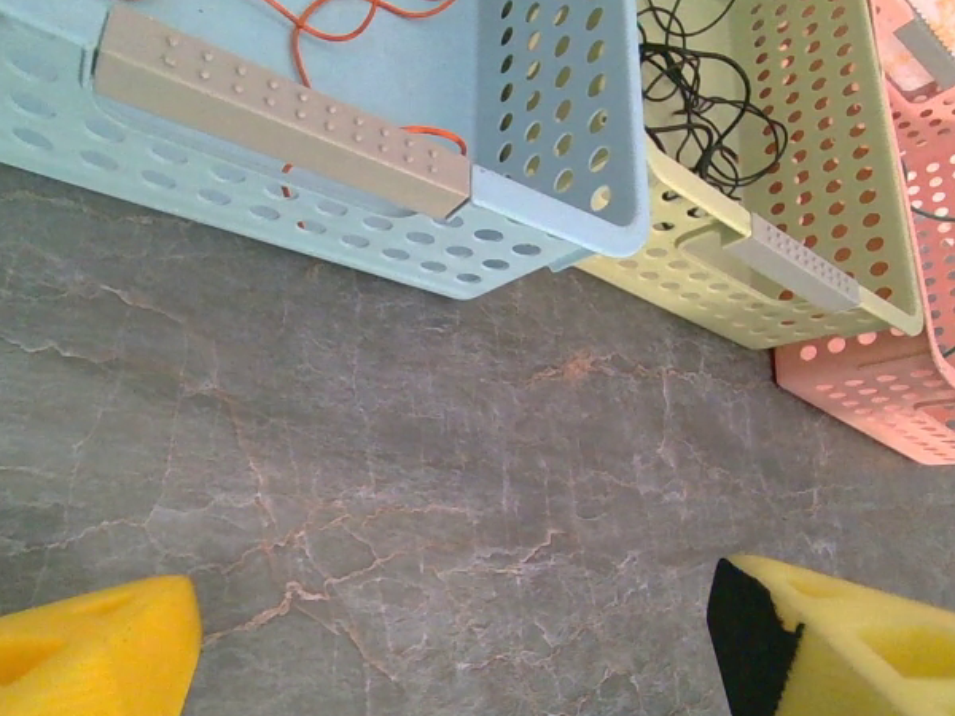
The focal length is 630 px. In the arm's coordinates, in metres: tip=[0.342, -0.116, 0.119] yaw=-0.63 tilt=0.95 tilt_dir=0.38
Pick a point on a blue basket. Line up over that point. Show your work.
Blue basket: pixel (527, 67)
Going straight down, the gripper lands at: (231, 579)
Offset right in the image: about 0.086 m
Offset up in the image: about 0.191 m
Image right, in the arm's axes = (cos(yaw), sin(yaw)) = (cos(-0.63), sin(-0.63)) = (0.808, -0.589)
Image up, in the arm's axes = (-sin(yaw), cos(yaw)) = (0.589, 0.808)
Move = offset right * image right + offset up * image up = 0.086 * (0.808, -0.589) + 0.191 * (0.589, 0.808) = (0.182, 0.104) m
Target = tip + move = (0.342, -0.116) + (0.182, 0.104) = (0.524, -0.012) m
Length of the move = sqrt(0.182^2 + 0.104^2) = 0.210 m
Already lined up (within 0.02 m)? 0.210 >= 0.02, so no
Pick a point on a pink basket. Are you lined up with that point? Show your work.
Pink basket: pixel (888, 382)
Going straight down, the gripper lands at: (231, 579)
Offset right in the image: about 0.316 m
Offset up in the image: about 0.091 m
Image right, in the arm's axes = (cos(yaw), sin(yaw)) = (cos(-0.63), sin(-0.63)) = (0.808, -0.589)
Image up, in the arm's axes = (-sin(yaw), cos(yaw)) = (0.589, 0.808)
Move = offset right * image right + offset up * image up = 0.316 * (0.808, -0.589) + 0.091 * (0.589, 0.808) = (0.309, -0.113) m
Target = tip + move = (0.342, -0.116) + (0.309, -0.113) = (0.651, -0.229) m
Length of the move = sqrt(0.309^2 + (-0.113)^2) = 0.329 m
Lined up (within 0.02 m)? 0.329 >= 0.02, so no
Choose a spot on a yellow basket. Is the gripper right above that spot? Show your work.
Yellow basket: pixel (701, 271)
Going straight down, the gripper lands at: (231, 579)
Offset right in the image: about 0.177 m
Offset up in the image: about 0.124 m
Image right, in the arm's axes = (cos(yaw), sin(yaw)) = (cos(-0.63), sin(-0.63)) = (0.808, -0.589)
Image up, in the arm's axes = (-sin(yaw), cos(yaw)) = (0.589, 0.808)
Move = offset right * image right + offset up * image up = 0.177 * (0.808, -0.589) + 0.124 * (0.589, 0.808) = (0.216, -0.004) m
Target = tip + move = (0.342, -0.116) + (0.216, -0.004) = (0.558, -0.120) m
Length of the move = sqrt(0.216^2 + (-0.004)^2) = 0.216 m
Lined up (within 0.02 m)? 0.216 >= 0.02, so no
